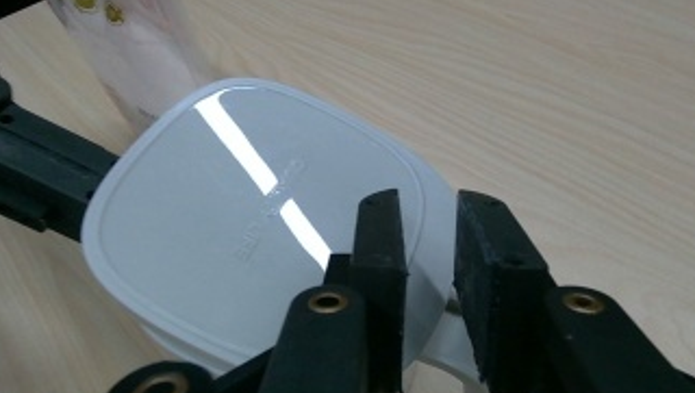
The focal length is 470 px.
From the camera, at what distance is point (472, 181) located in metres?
0.278

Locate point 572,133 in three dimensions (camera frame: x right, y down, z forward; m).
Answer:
(0.144, -0.040, 0.291)

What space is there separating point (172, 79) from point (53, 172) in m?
0.125

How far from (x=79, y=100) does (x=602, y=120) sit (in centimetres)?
37.9

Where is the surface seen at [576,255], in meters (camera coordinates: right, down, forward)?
(0.121, 0.031, 0.239)

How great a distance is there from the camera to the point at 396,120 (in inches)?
12.55

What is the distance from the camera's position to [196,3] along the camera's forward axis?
0.450 m

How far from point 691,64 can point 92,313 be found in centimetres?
41.5

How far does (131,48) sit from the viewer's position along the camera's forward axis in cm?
22.7

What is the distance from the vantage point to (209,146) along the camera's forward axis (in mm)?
110

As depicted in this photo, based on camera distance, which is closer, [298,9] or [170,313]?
[170,313]

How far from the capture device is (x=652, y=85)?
0.308 metres

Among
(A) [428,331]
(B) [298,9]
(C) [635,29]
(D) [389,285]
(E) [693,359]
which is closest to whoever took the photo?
(D) [389,285]

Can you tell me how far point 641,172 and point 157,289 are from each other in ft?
0.900

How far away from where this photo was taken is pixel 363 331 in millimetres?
64

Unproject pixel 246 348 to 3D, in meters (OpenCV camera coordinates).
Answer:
(-0.019, 0.029, 0.090)

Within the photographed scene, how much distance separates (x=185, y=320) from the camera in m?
0.091

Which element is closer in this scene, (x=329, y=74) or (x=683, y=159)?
(x=683, y=159)

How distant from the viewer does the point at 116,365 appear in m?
0.238

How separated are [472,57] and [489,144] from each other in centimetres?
9.1

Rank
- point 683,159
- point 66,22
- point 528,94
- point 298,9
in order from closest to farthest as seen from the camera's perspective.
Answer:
1. point 66,22
2. point 683,159
3. point 528,94
4. point 298,9

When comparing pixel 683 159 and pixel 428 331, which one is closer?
pixel 428 331
